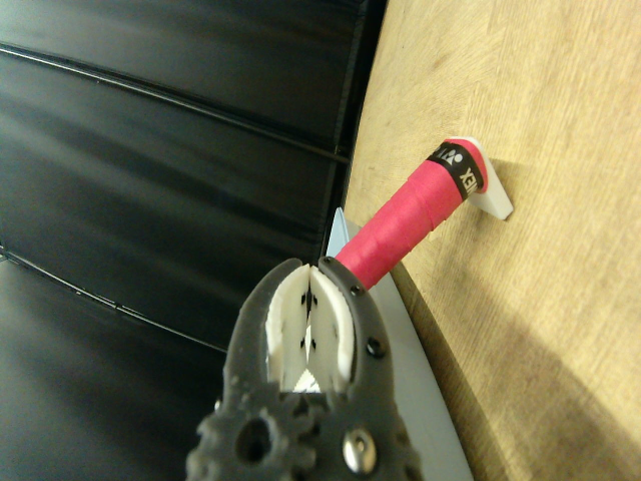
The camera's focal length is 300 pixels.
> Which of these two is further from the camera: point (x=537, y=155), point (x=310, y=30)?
point (x=310, y=30)
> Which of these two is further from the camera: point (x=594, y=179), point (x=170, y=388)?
point (x=170, y=388)
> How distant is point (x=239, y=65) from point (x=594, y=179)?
670 mm
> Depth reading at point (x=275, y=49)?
612 mm
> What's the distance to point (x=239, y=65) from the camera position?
626 mm
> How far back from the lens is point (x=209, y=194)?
675 mm
